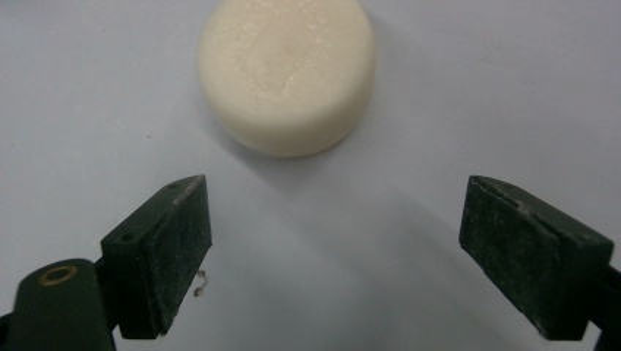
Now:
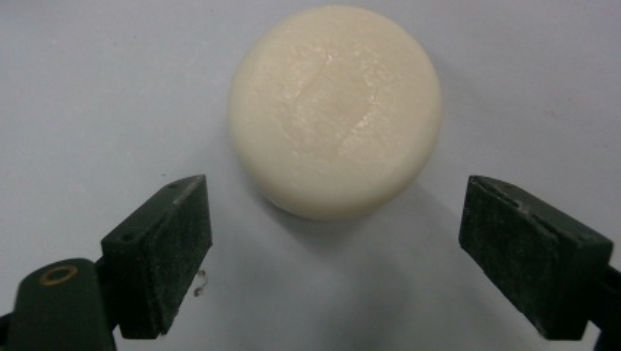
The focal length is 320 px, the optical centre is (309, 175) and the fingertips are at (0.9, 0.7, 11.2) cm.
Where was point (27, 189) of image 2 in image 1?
[29, 158]
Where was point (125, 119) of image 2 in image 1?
[114, 91]
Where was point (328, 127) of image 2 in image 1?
[278, 64]
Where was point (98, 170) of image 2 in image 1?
[92, 137]
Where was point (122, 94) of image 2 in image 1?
[111, 71]
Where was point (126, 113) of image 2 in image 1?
[115, 86]
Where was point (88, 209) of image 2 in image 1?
[84, 171]
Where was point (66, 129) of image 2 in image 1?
[63, 104]
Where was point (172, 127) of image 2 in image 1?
[155, 96]
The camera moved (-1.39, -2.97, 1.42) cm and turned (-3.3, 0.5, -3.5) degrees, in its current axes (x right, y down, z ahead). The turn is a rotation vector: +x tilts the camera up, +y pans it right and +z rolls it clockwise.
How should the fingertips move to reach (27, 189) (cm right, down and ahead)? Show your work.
Same point in image 1: (29, 158)
Lens distortion: small
Corrected for the turn = (29, 158) rotated by (3.3, -0.5, 3.5) degrees = (24, 122)
Parallax in y = 122 - 189 = -67 px
Pixels from centre = 122 - 175 = -53 px
Depth = (focal length × move down - pixels from centre × move ahead) / parallax = (320 × (-2.97) - (-53) × 1.42) / (-67) = (-950.4 - (-75.26)) / (-67) = -875.14 / (-67) = 13.1 cm
Right of the camera ≈ -11.7 cm
Down from the camera ≈ 0.6 cm
Offset = (right, down, depth) - fingertips = (-11.7, 0.6, 13.1) - (0.9, 0.7, 11.2) = (-12.6, -0.1, 1.9) cm
Between the fingers? no
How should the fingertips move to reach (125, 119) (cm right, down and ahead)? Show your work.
Same point in image 1: (114, 91)
Lens distortion: small
Corrected for the turn = (114, 91) rotated by (3.3, -0.5, 3.5) degrees = (113, 58)
Parallax in y = 58 - 119 = -61 px
Pixels from centre = 58 - 175 = -117 px
Depth = (focal length × move down - pixels from centre × move ahead) / parallax = (320 × (-2.97) - (-117) × 1.42) / (-61) = (-950.4 - (-166.14)) / (-61) = -784.26 / (-61) = 12.9 cm
Right of the camera = (x - centre x) × depth / focal length = (125 - 309) × 12.9 / 320 = -7.4 cm
Down from the camera = (y - centre y) × depth / focal length = (119 - 175) × 12.9 / 320 = -2.3 cm
Offset = (right, down, depth) - fingertips = (-7.4, -2.3, 12.9) - (0.9, 0.7, 11.2) = (-8.3, -3.0, 1.7) cm
Between the fingers? no
